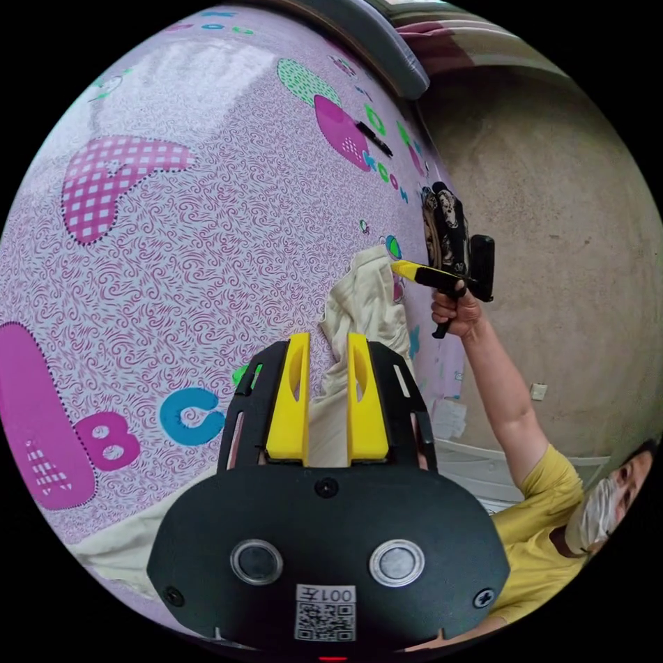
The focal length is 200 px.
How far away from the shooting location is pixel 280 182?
0.16 m

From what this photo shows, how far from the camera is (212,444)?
0.12m

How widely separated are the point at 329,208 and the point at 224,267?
6.02 inches

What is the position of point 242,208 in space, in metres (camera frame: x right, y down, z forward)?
(-0.074, -0.103, 0.137)

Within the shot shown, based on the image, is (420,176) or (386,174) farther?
(420,176)

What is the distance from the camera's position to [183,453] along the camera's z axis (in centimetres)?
10.5

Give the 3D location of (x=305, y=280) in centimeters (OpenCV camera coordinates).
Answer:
(-2.7, -5.2, 19.6)

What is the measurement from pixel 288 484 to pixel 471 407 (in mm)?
1425

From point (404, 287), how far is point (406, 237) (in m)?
0.13

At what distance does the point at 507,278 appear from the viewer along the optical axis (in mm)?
759

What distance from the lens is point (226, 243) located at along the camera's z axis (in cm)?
13.1

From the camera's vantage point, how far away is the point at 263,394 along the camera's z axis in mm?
79

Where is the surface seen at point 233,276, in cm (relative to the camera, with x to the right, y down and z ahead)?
(-7.6, -4.3, 13.9)

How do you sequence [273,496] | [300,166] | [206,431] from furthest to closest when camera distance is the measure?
[300,166] → [206,431] → [273,496]

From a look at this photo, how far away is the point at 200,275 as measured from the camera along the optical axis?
0.12 m

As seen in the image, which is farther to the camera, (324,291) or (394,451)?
(324,291)

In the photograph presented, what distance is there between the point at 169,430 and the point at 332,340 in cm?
17.8

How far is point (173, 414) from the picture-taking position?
10.5cm

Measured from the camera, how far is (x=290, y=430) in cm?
6.7

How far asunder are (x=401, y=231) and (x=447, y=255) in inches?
10.01

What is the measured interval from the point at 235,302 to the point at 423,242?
23.85 inches

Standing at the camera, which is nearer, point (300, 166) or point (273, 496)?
point (273, 496)

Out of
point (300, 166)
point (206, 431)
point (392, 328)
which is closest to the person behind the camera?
point (206, 431)
